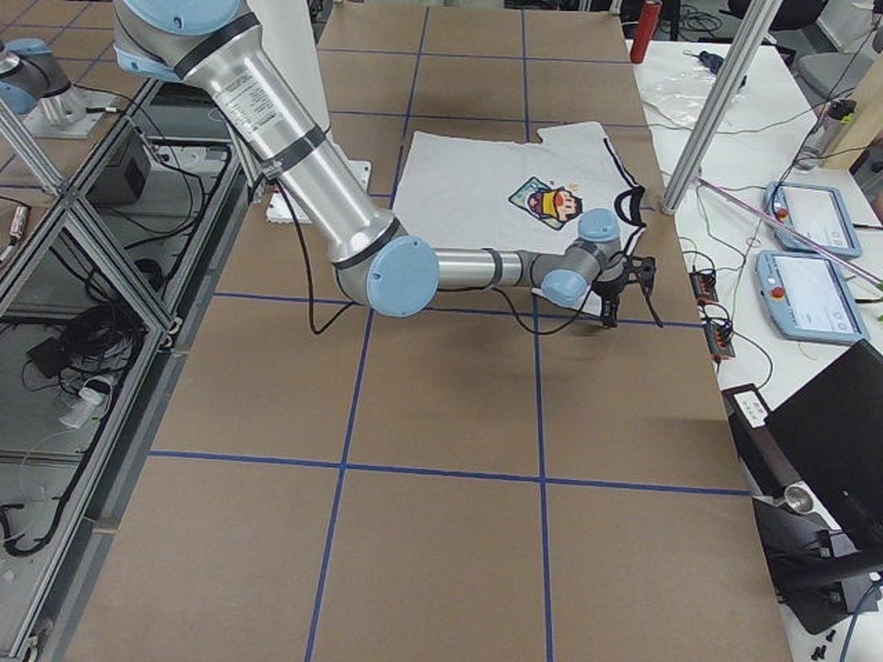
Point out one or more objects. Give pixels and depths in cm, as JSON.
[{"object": "black laptop", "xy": [828, 433], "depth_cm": 87.8}, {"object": "red cylinder", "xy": [649, 21], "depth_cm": 197.9}, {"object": "aluminium frame post", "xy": [756, 21], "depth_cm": 101.1}, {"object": "aluminium side frame rack", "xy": [101, 259], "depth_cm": 173.3}, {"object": "black monitor stand", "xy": [810, 559], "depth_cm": 97.8}]
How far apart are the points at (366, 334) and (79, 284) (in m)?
1.711
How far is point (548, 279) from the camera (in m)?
0.960
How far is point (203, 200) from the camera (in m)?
2.454
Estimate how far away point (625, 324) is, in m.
1.222
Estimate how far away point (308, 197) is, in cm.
66.6
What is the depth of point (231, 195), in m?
2.675
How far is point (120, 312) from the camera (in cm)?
204.9
